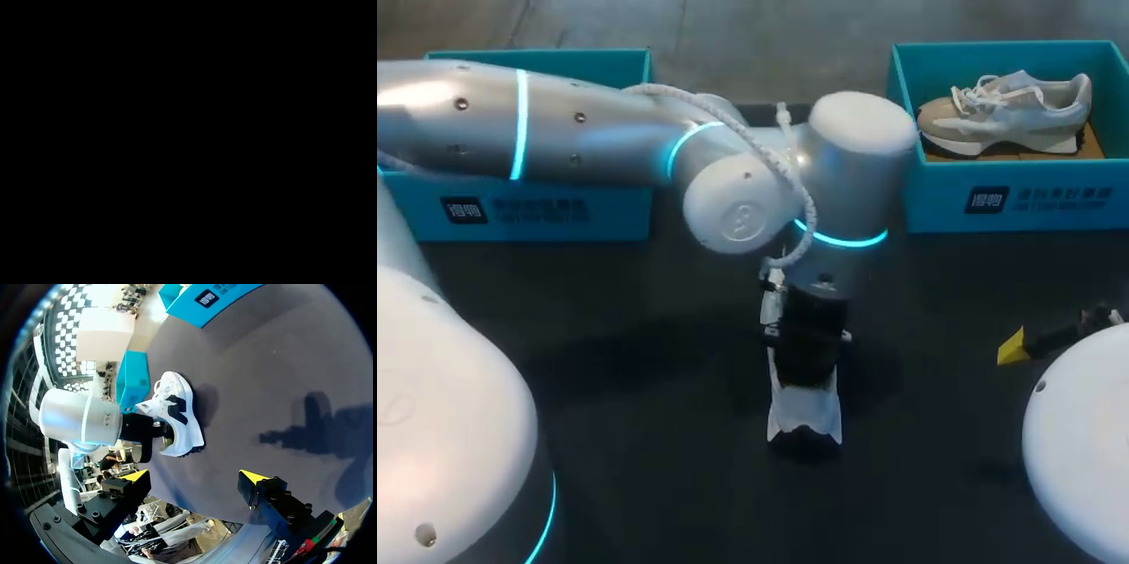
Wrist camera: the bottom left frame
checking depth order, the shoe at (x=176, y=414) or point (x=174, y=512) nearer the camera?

The shoe at (x=176, y=414) is the nearer one.

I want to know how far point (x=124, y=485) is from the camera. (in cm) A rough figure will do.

Maybe 7cm.

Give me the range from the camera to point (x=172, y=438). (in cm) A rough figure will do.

About 35cm.

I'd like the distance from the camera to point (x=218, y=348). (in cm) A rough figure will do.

Close to 29cm.

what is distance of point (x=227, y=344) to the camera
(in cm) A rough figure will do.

26cm, roughly.

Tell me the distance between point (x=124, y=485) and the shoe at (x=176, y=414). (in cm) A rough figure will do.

27cm

